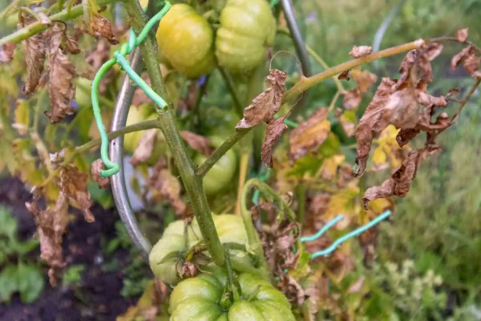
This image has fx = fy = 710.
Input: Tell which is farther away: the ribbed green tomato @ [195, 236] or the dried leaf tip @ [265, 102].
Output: ribbed green tomato
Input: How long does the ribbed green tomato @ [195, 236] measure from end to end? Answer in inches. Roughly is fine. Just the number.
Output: 3
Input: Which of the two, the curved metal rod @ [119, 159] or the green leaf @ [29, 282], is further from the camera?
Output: green leaf
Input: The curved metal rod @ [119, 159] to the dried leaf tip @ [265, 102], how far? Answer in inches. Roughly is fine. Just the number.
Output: 6
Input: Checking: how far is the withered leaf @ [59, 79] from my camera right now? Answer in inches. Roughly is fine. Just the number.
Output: 19
